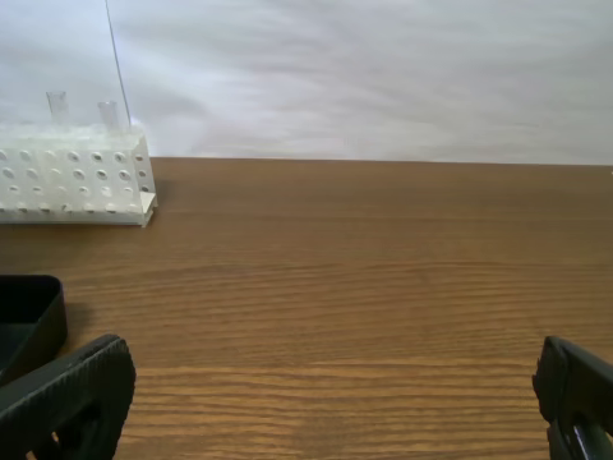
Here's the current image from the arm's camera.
end effector lateral offset to the rack located at (50, 188) (inches; positive means right):
-12.1
end effector advance needed to reach the rack located at (50, 188) (inches):
11.3
